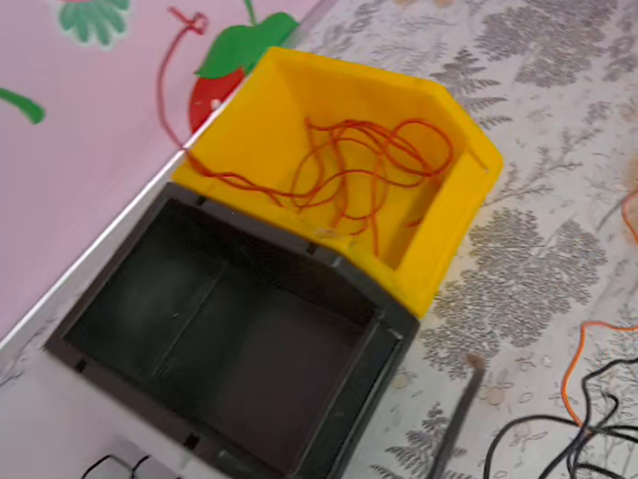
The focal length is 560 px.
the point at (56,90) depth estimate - 46.6 centimeters.
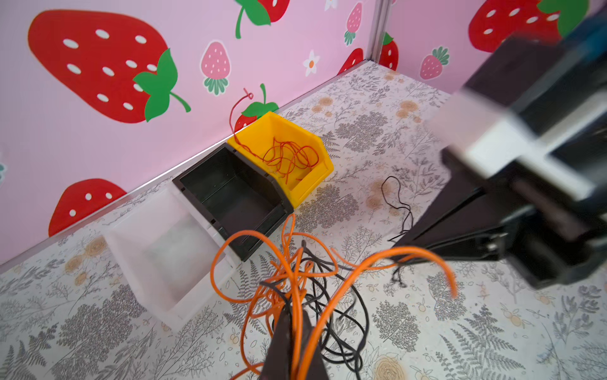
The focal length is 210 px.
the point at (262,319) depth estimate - 31.8 centimeters.
